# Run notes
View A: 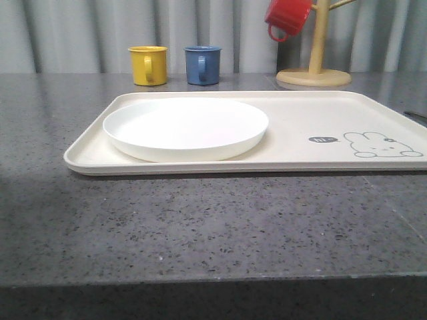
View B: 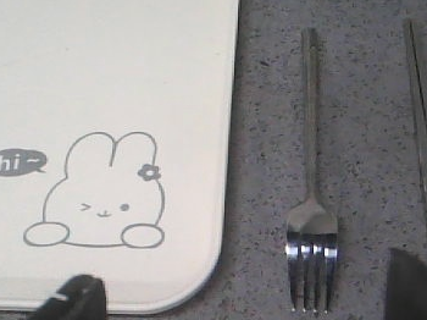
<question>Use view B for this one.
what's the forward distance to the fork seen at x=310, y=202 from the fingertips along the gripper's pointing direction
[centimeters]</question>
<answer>About 17.2 cm.</answer>
